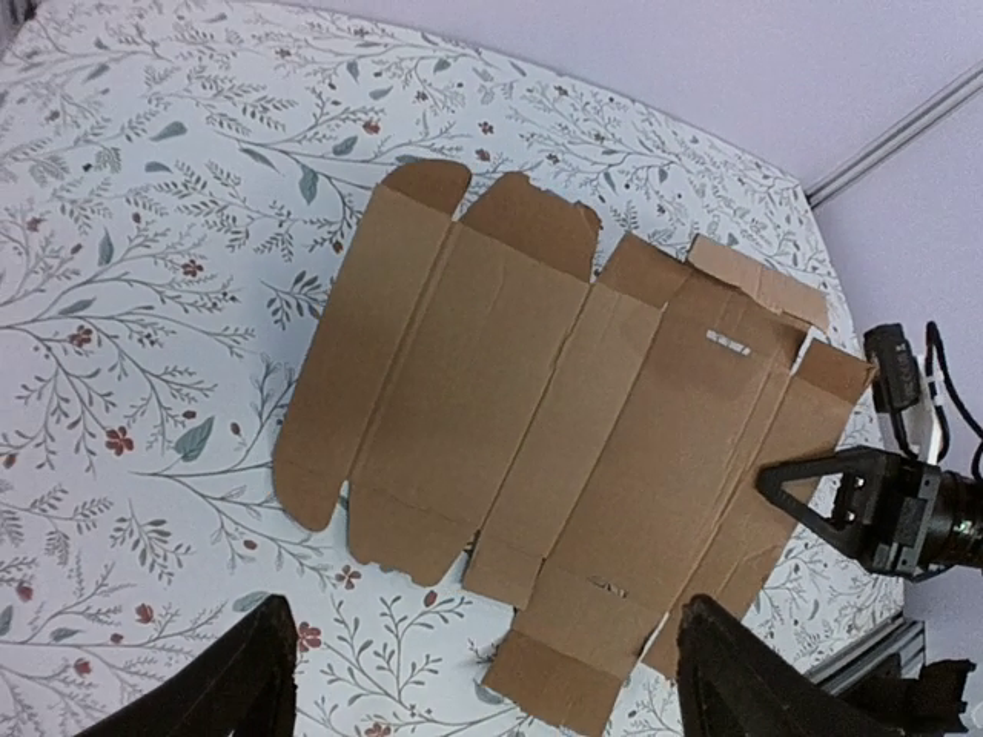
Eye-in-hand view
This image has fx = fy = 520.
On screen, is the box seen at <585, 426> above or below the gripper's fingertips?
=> The box seen at <585, 426> appears above the gripper's fingertips in the picture.
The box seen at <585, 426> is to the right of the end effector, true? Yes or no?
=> Yes.
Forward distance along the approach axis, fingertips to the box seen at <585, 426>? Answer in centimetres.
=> Close to 19.0 cm.
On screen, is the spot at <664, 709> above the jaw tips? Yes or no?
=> No.
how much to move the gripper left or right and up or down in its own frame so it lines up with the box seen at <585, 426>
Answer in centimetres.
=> It's 5.6 cm to the right and 7.1 cm down.
